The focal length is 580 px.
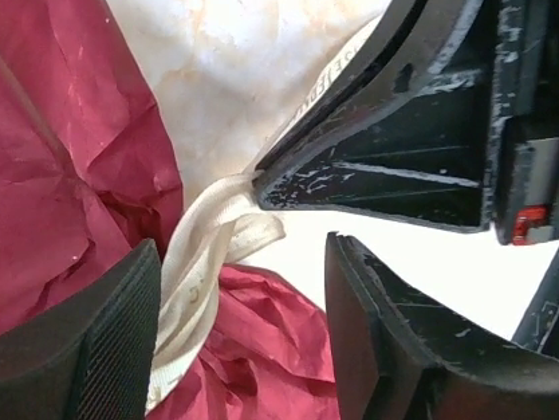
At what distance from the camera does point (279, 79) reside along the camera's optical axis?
0.982 ft

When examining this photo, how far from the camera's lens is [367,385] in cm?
10.3

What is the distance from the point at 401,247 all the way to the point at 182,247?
6.43 inches

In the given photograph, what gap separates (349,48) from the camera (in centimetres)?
31.7

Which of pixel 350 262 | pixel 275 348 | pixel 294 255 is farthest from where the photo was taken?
pixel 294 255

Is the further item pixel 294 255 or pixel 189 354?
pixel 294 255

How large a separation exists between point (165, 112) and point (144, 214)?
0.258ft

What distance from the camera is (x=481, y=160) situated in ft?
0.569

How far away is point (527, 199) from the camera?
0.170m

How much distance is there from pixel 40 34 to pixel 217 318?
120 millimetres

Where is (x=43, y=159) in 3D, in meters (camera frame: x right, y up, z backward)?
(-0.063, 0.014, -0.150)

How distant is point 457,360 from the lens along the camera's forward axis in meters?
0.075

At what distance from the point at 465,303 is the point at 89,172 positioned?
0.237 metres

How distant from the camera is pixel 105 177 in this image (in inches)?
8.34

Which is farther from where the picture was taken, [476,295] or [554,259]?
[554,259]

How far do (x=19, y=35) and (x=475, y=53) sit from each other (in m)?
0.139

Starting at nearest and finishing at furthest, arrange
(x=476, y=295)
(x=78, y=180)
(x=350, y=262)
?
1. (x=350, y=262)
2. (x=78, y=180)
3. (x=476, y=295)

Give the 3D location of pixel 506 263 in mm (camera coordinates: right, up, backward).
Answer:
(138, -32, -363)

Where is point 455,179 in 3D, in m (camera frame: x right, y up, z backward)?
(0.055, 0.010, -0.185)

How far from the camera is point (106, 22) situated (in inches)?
8.20

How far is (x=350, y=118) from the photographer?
0.576ft

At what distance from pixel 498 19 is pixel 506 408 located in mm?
107

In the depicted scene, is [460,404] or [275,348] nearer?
[460,404]
